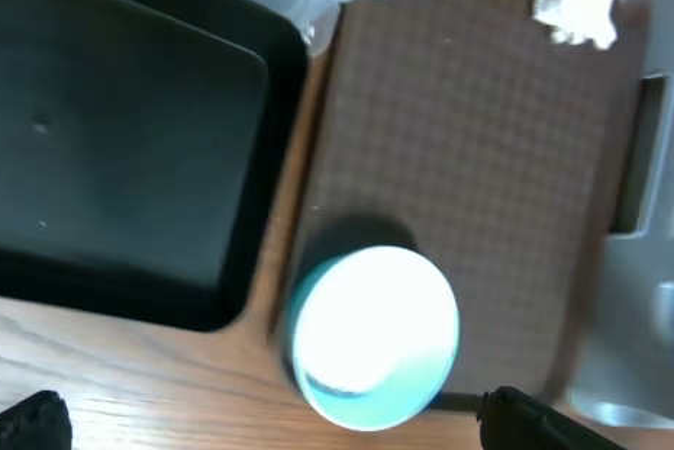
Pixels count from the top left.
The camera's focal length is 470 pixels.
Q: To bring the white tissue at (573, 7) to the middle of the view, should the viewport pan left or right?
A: right
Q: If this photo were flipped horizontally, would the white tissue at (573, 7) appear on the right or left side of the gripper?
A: left
